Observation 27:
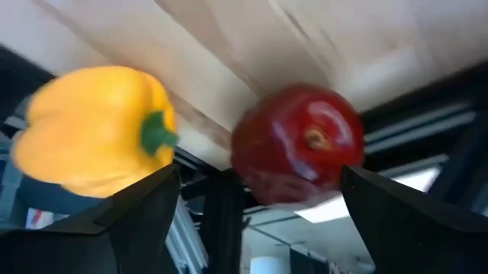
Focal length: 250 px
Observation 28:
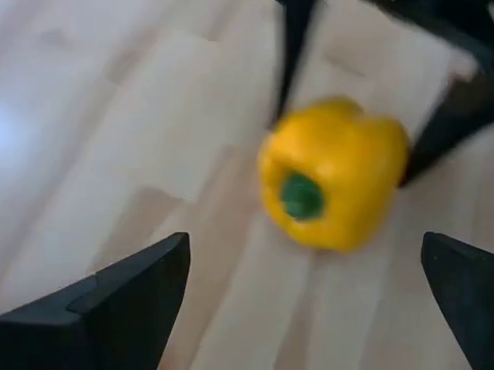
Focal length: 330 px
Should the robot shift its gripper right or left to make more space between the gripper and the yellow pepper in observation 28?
left
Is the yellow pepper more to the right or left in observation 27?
left
